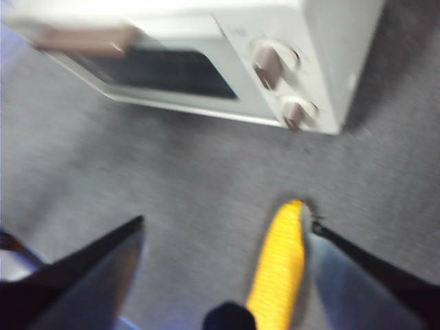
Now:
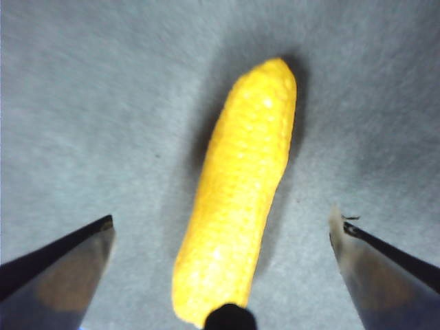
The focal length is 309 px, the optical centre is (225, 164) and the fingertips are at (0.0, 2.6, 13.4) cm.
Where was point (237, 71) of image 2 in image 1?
[281, 207]
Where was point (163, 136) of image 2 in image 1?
[246, 240]
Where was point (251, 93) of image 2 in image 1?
[284, 212]
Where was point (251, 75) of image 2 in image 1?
[285, 206]
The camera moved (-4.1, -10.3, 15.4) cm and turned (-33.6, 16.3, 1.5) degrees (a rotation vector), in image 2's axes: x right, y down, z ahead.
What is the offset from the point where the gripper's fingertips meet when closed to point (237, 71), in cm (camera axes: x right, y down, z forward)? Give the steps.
In image 1: (281, 207)
Lens distortion: small
With the camera's turn undone = (281, 207) rotated by (33.6, -16.3, -1.5) degrees = (189, 14)
Parallax in y = 14 - 71 = -57 px
Pixels from centre = 14 - 164 = -150 px
Depth = (focal length · move down - pixels from centre · move ahead) / parallax = (309 · (-10.3) - (-150) · 15.4) / (-57) = (-3182.7 - (-2310)) / (-57) = -872.7 / (-57) = 15.3 cm
Right of the camera = (x - centre x) · depth / focal length = (237 - 225) · 15.3 / 309 = 0.6 cm
Down from the camera = (y - centre y) · depth / focal length = (71 - 164) · 15.3 / 309 = -4.6 cm
From the fingertips = (right, down, depth) - fingertips = (0.6, -4.6, 15.3) - (0.0, 2.6, 13.4) = (0.6, -7.2, 1.9) cm
If I closed now, would that point be between the fingertips? no
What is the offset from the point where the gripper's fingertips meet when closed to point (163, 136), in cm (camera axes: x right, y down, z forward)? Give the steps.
In image 1: (246, 240)
Lens distortion: small
With the camera's turn undone = (246, 240) rotated by (33.6, -16.3, -1.5) degrees = (153, 52)
Parallax in y = 52 - 136 = -84 px
Pixels from centre = 52 - 164 = -112 px
Depth = (focal length · move down - pixels from centre · move ahead) / parallax = (309 · (-10.3) - (-112) · 15.4) / (-84) = (-3182.7 - (-1724.8)) / (-84) = -1457.9 / (-84) = 17.4 cm
Right of the camera = (x - centre x) · depth / focal length = (163 - 225) · 17.4 / 309 = -3.5 cm
Down from the camera = (y - centre y) · depth / focal length = (136 - 164) · 17.4 / 309 = -1.6 cm
From the fingertips = (right, down, depth) - fingertips = (-3.5, -1.6, 17.4) - (0.0, 2.6, 13.4) = (-3.5, -4.2, 4.0) cm
If I closed now, would that point be between the fingertips? no
